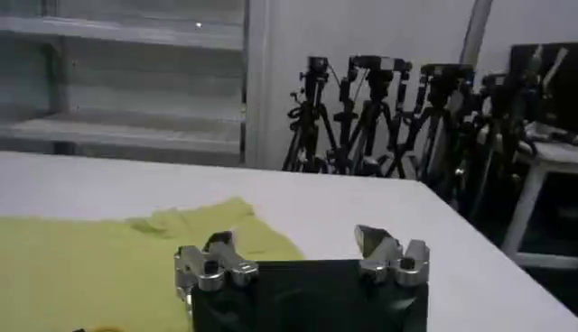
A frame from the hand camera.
The z-distance from the camera to pixel x=355, y=173 is 125.3 cm.
In camera coordinates, pixel x=257, y=32 has a depth of 139.1 cm.
A straight line from pixel x=348, y=121 to the shirt at x=99, y=257 would be 100.1 cm long.
Pixel x=80, y=163 lies at roughly 64.1 cm from the camera.
